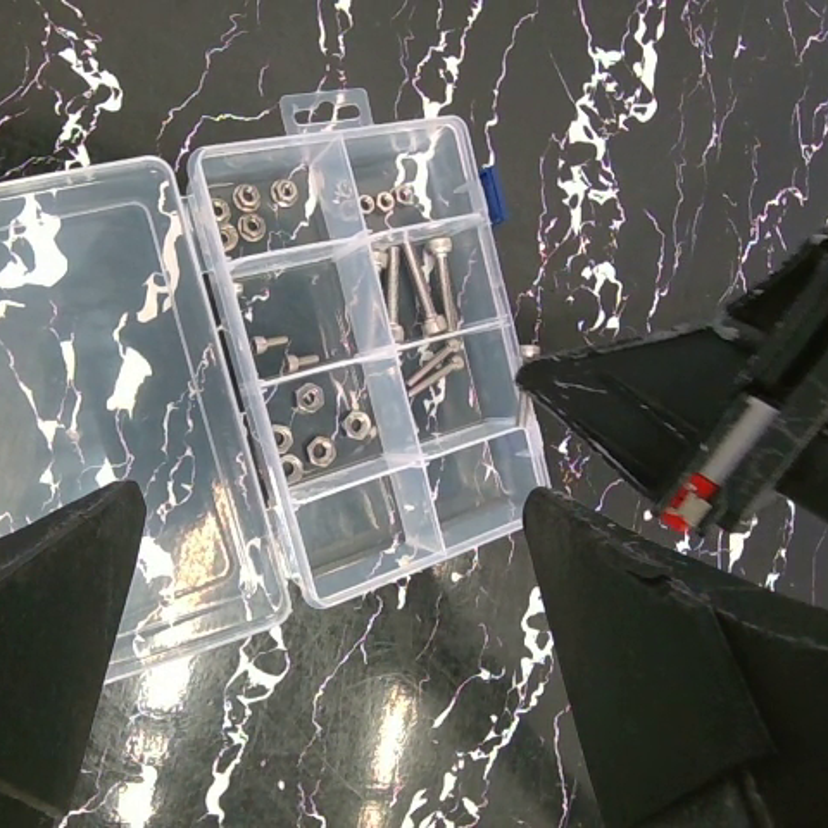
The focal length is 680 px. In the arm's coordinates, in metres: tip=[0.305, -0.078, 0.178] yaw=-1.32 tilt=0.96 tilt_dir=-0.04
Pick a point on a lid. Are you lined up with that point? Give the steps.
Lid: pixel (23, 328)
Where the gripper would land if lowered straight down: (196, 474)
Error right in the image ≈ -0.073 m
Error up in the image ≈ 0.061 m
Image right, in the arm's axes = (cos(yaw), sin(yaw)) = (cos(-1.32), sin(-1.32)) = (0.248, -0.969)
Image up, in the arm's axes = (-sin(yaw), cos(yaw)) = (0.969, 0.248)
Move = error right * image right + error up * image up = -0.073 * (0.248, -0.969) + 0.061 * (0.969, 0.248) = (0.041, 0.086) m
Target = tip + move = (0.305, -0.078) + (0.041, 0.086) = (0.346, 0.008) m
Distance to move = sqrt(0.041^2 + 0.086^2) = 0.095 m
Lined up (within 0.02 m)? 0.095 >= 0.02, so no
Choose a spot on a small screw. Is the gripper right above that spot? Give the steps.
Small screw: pixel (452, 366)
Where the gripper would land if lowered straight down: (196, 474)
Error right in the image ≈ 0.131 m
Error up in the image ≈ 0.055 m
Image right, in the arm's axes = (cos(yaw), sin(yaw)) = (cos(-1.32), sin(-1.32)) = (0.248, -0.969)
Image up, in the arm's axes = (-sin(yaw), cos(yaw)) = (0.969, 0.248)
Move = error right * image right + error up * image up = 0.131 * (0.248, -0.969) + 0.055 * (0.969, 0.248) = (0.086, -0.113) m
Target = tip + move = (0.305, -0.078) + (0.086, -0.113) = (0.391, -0.191) m
Distance to move = sqrt(0.086^2 + (-0.113)^2) = 0.142 m
Lined up (within 0.02 m)? 0.142 >= 0.02, so no
